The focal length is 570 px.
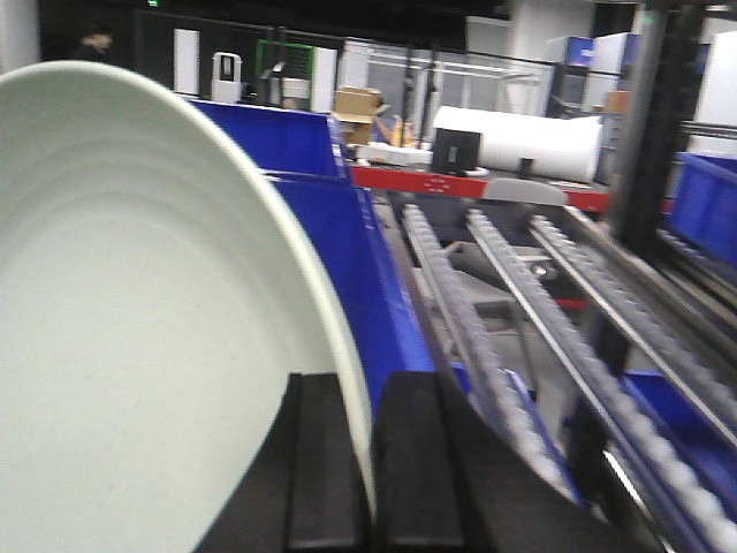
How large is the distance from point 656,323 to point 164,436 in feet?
2.693

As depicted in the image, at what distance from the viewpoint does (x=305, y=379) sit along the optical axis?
109 millimetres

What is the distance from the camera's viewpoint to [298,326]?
14.2cm

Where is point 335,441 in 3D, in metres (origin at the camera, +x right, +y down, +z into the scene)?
(-0.005, 0.030, 0.092)

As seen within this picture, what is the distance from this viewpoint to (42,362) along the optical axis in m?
0.186

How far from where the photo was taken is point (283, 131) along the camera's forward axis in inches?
51.55

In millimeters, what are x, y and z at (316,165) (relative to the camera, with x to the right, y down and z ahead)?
(-116, -206, 1273)

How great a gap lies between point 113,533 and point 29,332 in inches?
2.74

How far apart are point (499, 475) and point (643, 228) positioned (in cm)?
106.6

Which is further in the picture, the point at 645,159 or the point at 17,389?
the point at 645,159

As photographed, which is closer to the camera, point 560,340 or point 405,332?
point 405,332

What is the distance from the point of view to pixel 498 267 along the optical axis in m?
1.057

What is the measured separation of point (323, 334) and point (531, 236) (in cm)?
109.6

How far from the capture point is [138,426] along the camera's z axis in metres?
0.174

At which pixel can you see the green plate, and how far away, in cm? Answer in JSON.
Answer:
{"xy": [138, 345], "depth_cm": 17.6}

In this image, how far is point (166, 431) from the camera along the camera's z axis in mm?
170

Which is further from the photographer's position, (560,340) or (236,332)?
(560,340)

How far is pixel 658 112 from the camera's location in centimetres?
97.7
